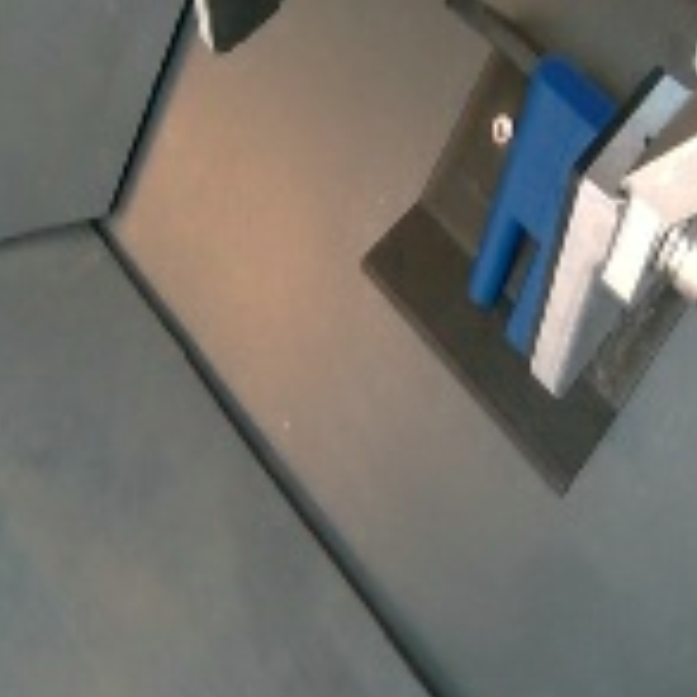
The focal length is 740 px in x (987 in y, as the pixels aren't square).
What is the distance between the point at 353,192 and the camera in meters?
0.389

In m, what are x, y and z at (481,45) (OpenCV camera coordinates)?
(0.063, -0.108, 0.346)

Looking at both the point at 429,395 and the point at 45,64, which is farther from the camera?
the point at 45,64

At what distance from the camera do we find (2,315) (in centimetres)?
45.8

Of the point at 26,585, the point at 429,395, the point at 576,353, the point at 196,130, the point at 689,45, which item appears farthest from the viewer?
the point at 196,130

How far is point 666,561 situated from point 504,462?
7.8 centimetres

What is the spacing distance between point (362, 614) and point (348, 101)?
0.666 feet

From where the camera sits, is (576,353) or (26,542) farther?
(26,542)

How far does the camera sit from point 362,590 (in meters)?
0.412

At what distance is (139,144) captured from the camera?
46.0 cm

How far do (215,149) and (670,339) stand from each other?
259mm

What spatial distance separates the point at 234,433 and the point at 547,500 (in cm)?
17.9

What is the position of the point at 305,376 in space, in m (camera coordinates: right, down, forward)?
(-0.024, 0.012, 0.416)

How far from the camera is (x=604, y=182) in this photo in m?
0.118

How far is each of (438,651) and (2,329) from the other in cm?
29.7

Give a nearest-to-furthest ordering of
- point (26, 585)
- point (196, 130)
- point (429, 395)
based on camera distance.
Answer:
point (429, 395)
point (26, 585)
point (196, 130)

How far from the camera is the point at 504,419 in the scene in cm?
32.2

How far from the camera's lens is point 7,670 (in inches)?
15.35

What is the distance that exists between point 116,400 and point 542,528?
248 millimetres

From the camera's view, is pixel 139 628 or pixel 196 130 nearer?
pixel 139 628

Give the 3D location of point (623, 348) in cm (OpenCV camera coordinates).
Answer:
(12.0, 0.0, 32.2)

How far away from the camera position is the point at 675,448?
322 millimetres

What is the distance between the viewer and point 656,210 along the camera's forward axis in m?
0.112
